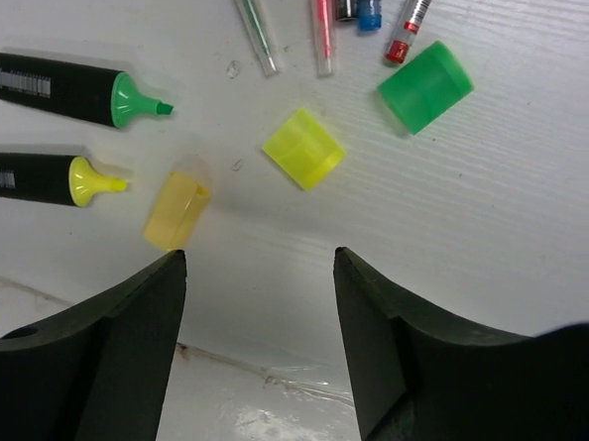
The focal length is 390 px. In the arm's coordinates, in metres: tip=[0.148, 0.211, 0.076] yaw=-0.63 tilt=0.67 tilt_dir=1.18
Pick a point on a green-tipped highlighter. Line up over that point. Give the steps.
Green-tipped highlighter: at (103, 96)
Where the gripper would land: (284, 220)
Error right in the picture ≈ -0.082 m
Error up in the picture ≈ 0.063 m
Picture right, in the arm's axes = (cos(yaw), sin(yaw)) = (cos(-0.63), sin(-0.63)) = (0.808, -0.589)
Picture up, in the arm's axes = (-sin(yaw), cos(yaw)) = (0.589, 0.808)
Move = error right × picture right + error up × picture up = -0.082 × (0.808, -0.589) + 0.063 × (0.589, 0.808) = (-0.029, 0.099) m
New position = tip + move = (0.148, 0.211) + (-0.029, 0.099) = (0.119, 0.310) m
Distance to move = √((-0.029)² + 0.099²) = 0.103 m
Already lined up (within 0.02 m)? 0.103 ≥ 0.02, so no
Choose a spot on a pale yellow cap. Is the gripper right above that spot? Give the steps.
Pale yellow cap: at (301, 146)
Where the gripper would land: (284, 220)
Error right in the picture ≈ 0.010 m
Error up in the picture ≈ 0.038 m
Picture right, in the arm's axes = (cos(yaw), sin(yaw)) = (cos(-0.63), sin(-0.63)) = (0.808, -0.589)
Picture up, in the arm's axes = (-sin(yaw), cos(yaw)) = (0.589, 0.808)
Move = error right × picture right + error up × picture up = 0.010 × (0.808, -0.589) + 0.038 × (0.589, 0.808) = (0.030, 0.025) m
New position = tip + move = (0.148, 0.211) + (0.030, 0.025) = (0.178, 0.236) m
Distance to move = √(0.030² + 0.025²) = 0.039 m
Lined up (within 0.02 m)? 0.039 ≥ 0.02, so no
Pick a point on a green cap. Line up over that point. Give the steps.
Green cap: at (433, 81)
Where the gripper would land: (284, 220)
Error right in the picture ≈ 0.066 m
Error up in the picture ≈ 0.066 m
Picture right, in the arm's axes = (cos(yaw), sin(yaw)) = (cos(-0.63), sin(-0.63)) = (0.808, -0.589)
Picture up, in the arm's axes = (-sin(yaw), cos(yaw)) = (0.589, 0.808)
Move = error right × picture right + error up × picture up = 0.066 × (0.808, -0.589) + 0.066 × (0.589, 0.808) = (0.092, 0.014) m
New position = tip + move = (0.148, 0.211) + (0.092, 0.014) = (0.240, 0.225) m
Distance to move = √(0.092² + 0.014²) = 0.093 m
Already lined up (within 0.02 m)? 0.093 ≥ 0.02, so no
